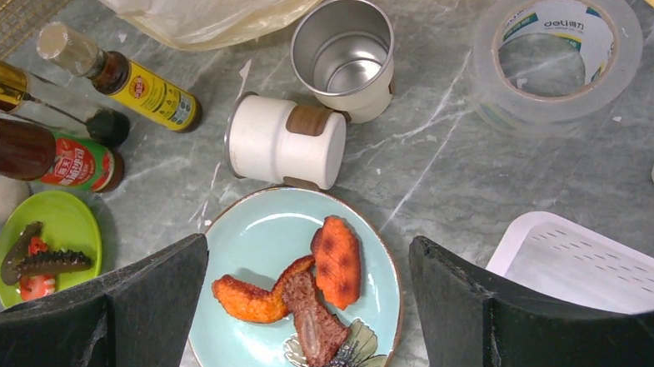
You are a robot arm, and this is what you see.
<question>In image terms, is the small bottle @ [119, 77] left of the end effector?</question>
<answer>Yep.</answer>
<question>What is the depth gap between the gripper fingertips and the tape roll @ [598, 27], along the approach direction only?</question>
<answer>7.2 inches.</answer>
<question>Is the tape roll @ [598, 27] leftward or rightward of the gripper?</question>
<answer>Right.</answer>
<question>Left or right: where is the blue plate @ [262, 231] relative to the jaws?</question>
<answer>Left.</answer>
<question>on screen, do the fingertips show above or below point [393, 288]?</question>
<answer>Above.</answer>
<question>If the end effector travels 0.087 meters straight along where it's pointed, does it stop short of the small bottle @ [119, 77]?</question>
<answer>Yep.</answer>
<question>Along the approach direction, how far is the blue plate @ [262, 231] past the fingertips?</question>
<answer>4.4 inches.</answer>
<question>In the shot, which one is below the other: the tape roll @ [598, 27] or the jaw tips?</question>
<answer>The jaw tips.</answer>
